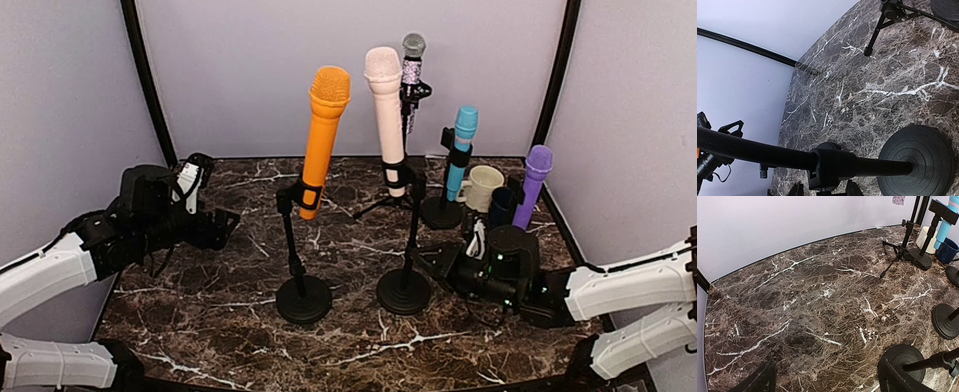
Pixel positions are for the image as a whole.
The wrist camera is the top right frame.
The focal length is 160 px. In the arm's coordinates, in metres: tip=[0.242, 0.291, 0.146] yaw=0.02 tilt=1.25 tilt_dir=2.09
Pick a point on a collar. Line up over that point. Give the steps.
Collar: at (831, 166)
Spot straight below the gripper: (824, 189)
Error right in the image ≈ 0.010 m
Error up in the image ≈ 0.014 m
Image right, in the arm's axes = (cos(yaw), sin(yaw)) = (cos(0.02), sin(0.02)) = (1.000, 0.020)
Image up, in the arm's axes = (-sin(yaw), cos(yaw)) = (-0.020, 1.000)
Move = error right × image right + error up × image up = 0.010 × (1.000, 0.020) + 0.014 × (-0.020, 1.000) = (0.010, 0.014) m
Target = tip + move = (0.242, 0.291) + (0.010, 0.014) = (0.252, 0.305) m
Length of the move = √(0.010² + 0.014²) = 0.017 m
Lined up before the move (within 0.02 m)? 0.017 < 0.02, so yes
